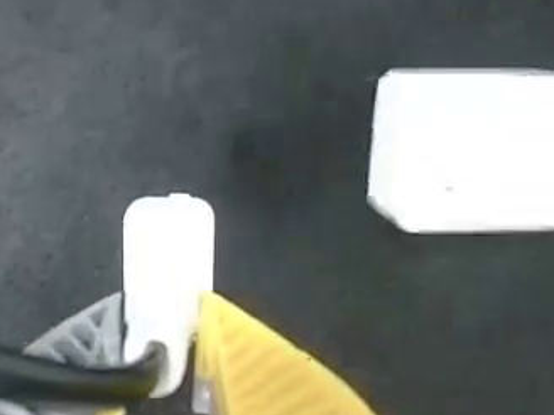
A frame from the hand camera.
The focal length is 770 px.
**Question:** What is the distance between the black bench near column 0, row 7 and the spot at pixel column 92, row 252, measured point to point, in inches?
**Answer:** Best guess: 2.2 in.

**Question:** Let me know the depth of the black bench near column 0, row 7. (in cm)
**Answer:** Looks like 14.7 cm.

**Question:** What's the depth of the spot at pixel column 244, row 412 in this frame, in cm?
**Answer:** It's about 10.2 cm away.

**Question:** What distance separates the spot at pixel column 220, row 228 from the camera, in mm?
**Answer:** 171 mm.

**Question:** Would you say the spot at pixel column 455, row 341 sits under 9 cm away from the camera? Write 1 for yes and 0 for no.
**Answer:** 0

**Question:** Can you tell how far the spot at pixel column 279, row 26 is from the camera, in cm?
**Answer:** 15.9 cm from the camera.

